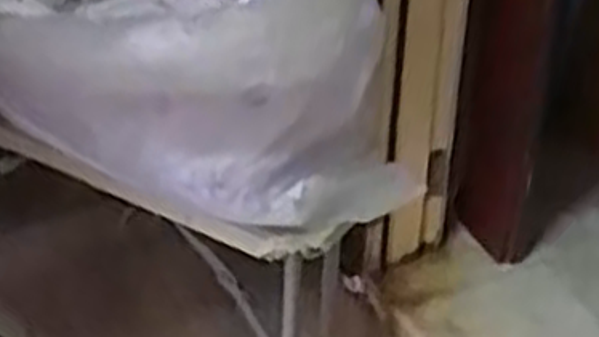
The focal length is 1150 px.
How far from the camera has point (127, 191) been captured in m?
1.455

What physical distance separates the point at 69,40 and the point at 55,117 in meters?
0.108

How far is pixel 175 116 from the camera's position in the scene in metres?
1.331

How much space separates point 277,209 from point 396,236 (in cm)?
34.2

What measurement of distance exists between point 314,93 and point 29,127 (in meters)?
0.372

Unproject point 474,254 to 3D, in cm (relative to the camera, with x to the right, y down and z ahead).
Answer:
(29.5, 14.4, 192.0)

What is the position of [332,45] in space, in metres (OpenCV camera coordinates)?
(0.040, -0.150, 1.400)

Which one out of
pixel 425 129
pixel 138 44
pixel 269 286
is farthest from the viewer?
pixel 425 129

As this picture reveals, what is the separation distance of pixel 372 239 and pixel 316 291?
0.438 feet

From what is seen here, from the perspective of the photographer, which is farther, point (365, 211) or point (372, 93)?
point (372, 93)

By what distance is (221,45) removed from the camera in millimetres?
1331

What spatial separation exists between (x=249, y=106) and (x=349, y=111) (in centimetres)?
13.6

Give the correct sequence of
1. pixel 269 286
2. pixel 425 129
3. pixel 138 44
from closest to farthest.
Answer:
1. pixel 138 44
2. pixel 269 286
3. pixel 425 129

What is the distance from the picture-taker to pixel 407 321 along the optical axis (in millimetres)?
1770

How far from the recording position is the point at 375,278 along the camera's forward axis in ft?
5.891

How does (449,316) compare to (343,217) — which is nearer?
(343,217)

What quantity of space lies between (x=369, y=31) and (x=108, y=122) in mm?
333

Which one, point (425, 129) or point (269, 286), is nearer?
point (269, 286)

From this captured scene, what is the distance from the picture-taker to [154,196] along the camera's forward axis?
142.2 cm

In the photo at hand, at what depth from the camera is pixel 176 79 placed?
131.2 cm

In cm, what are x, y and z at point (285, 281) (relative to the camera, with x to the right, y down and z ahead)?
(-1.7, 14.3, 145.6)

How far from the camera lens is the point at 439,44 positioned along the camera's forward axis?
1.663 meters

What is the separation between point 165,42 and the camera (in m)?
1.316
